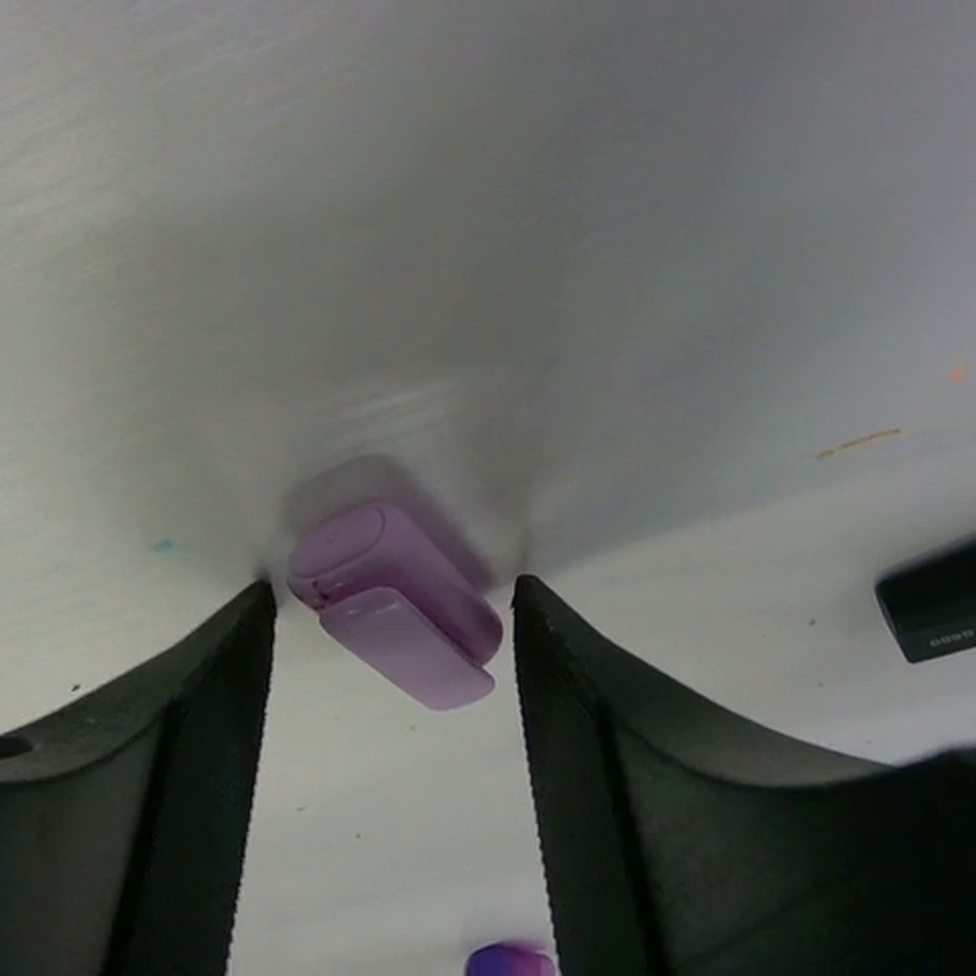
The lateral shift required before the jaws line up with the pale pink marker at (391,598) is 1 mm right.
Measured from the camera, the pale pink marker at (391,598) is 127 mm away.
